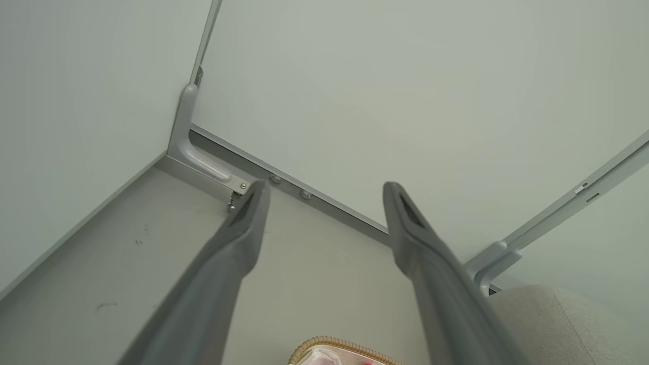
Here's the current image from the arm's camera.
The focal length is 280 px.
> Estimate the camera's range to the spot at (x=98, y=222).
0.472 m.
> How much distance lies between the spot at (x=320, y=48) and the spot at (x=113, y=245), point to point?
0.511 m.
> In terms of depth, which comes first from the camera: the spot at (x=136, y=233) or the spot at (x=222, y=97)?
The spot at (x=136, y=233).
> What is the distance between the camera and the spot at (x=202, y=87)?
0.605 m.
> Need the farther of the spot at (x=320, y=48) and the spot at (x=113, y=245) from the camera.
The spot at (x=320, y=48).
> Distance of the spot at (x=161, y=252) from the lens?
0.499 m.
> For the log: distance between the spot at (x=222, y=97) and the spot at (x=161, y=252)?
0.340 m.
